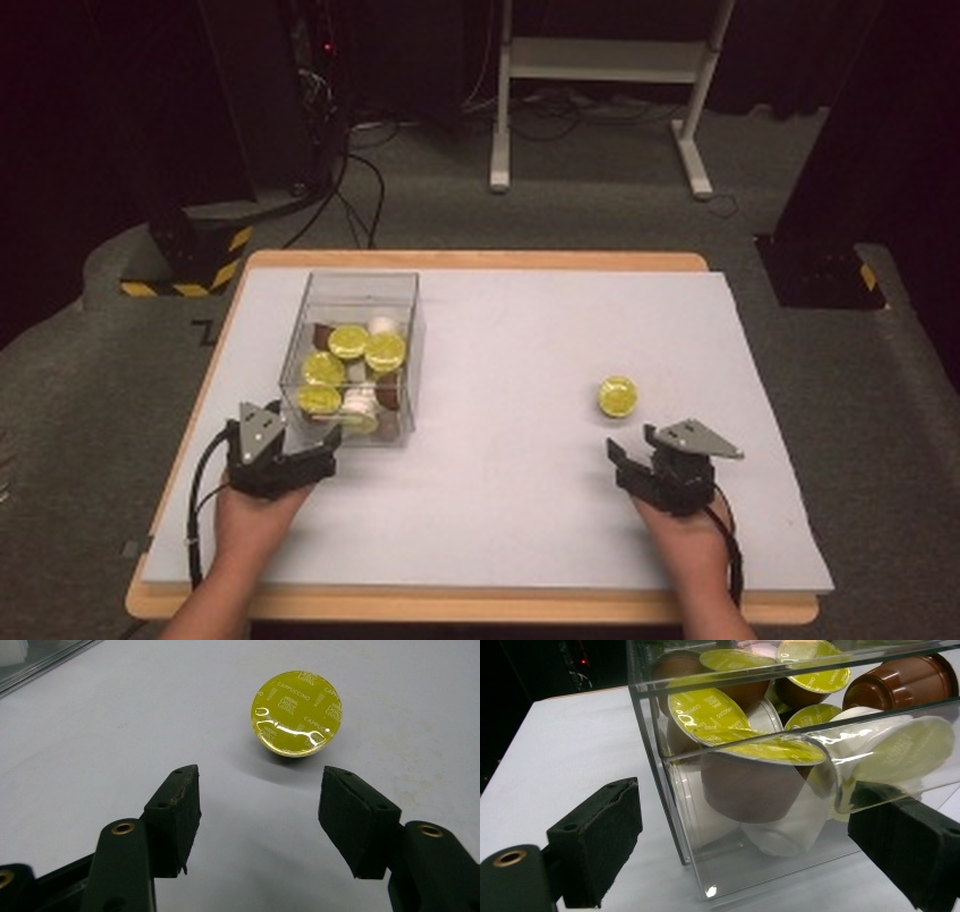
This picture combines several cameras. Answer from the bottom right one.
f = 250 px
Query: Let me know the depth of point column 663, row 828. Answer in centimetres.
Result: About 20.0 cm
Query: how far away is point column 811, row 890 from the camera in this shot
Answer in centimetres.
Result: About 16.7 cm
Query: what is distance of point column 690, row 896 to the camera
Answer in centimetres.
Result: About 16.0 cm
